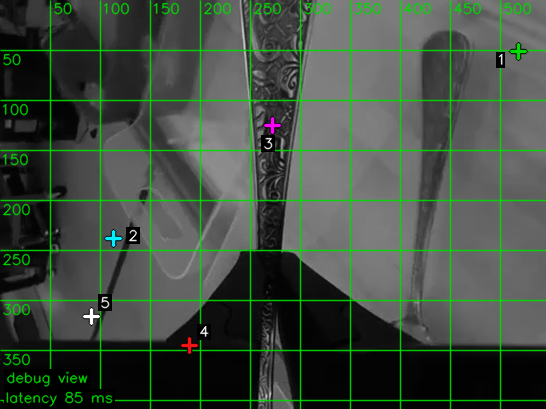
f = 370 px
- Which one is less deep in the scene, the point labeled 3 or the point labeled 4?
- The point labeled 4.
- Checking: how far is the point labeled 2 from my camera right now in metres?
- ~2.60 m.
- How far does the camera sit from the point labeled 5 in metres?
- ~3.18 m.
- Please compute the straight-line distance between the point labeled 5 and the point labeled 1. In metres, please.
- ~3.64 m.
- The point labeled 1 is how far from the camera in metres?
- ~0.17 m.
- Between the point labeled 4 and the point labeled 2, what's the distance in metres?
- ~2.83 m.
